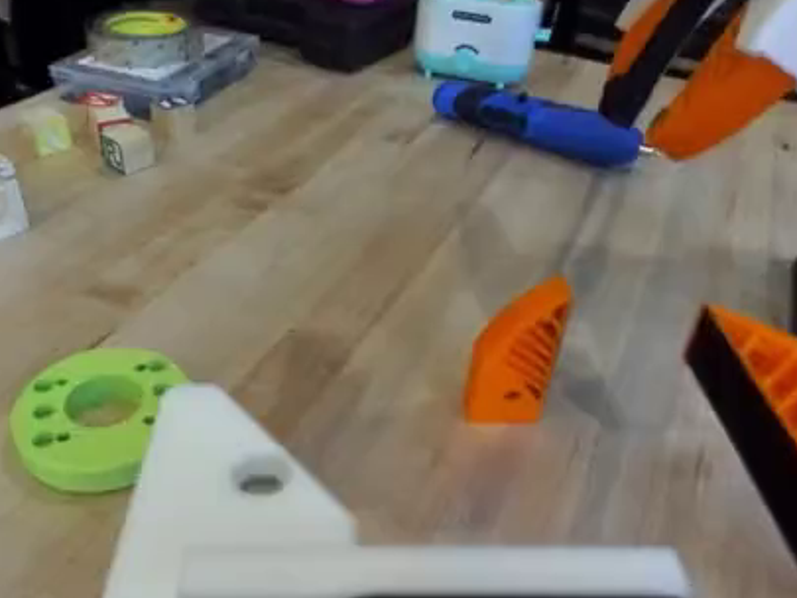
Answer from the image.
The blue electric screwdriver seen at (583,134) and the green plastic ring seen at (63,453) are twenty inches apart.
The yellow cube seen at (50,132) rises one inch from the tabletop.
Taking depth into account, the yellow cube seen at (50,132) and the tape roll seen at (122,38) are five inches apart.
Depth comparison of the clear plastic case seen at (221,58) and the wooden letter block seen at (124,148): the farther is the clear plastic case.
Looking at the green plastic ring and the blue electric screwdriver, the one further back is the blue electric screwdriver.
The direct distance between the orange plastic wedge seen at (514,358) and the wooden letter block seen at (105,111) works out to seventeen inches.
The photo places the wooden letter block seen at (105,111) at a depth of twenty-four inches.
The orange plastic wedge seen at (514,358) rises three inches from the tabletop.
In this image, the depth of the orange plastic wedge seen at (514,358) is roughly fourteen inches.
